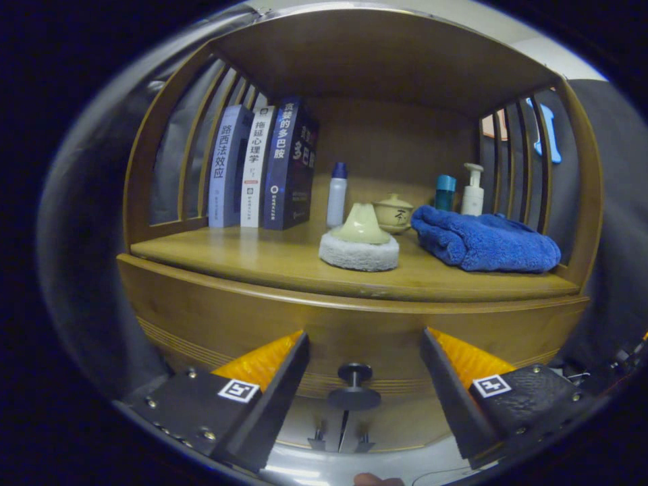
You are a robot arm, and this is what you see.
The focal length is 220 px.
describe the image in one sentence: A fisheye view of a two-fingered gripper in front of a wooden cabinet whose open shelf holds books, bottles, a lidded pot, a pale cone-shaped item on a fluffy white base and a blue towel.
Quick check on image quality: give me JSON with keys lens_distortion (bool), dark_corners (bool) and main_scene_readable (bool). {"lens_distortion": true, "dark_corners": true, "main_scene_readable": true}
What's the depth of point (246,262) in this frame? Approx. 17.9 cm.
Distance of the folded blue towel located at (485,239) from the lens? Approx. 17.1 cm.
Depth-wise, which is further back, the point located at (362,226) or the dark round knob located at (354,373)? The point located at (362,226).
